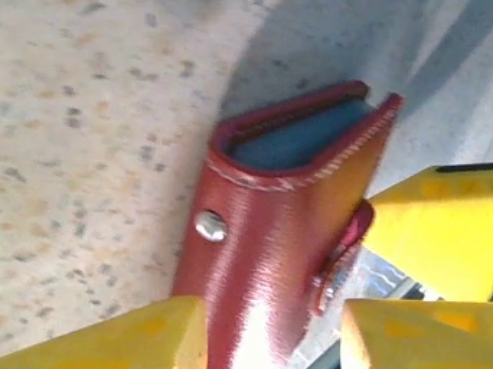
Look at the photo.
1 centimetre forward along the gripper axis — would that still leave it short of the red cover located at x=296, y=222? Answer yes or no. Yes
